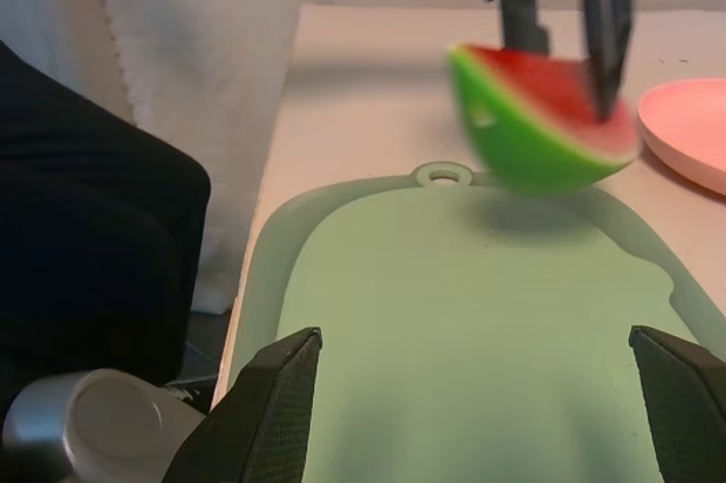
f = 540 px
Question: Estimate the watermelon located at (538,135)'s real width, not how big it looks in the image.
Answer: 2.4 inches

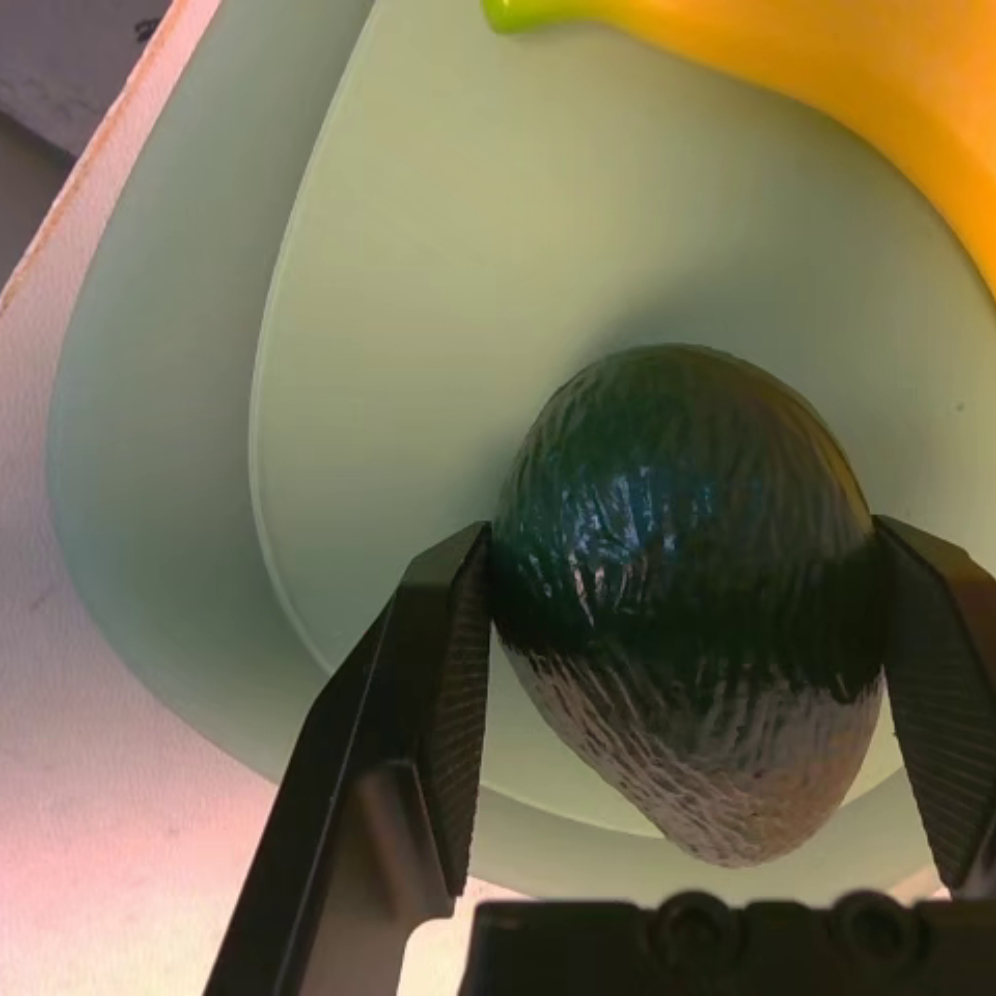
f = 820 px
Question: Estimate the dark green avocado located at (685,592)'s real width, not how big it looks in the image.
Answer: 2.7 inches

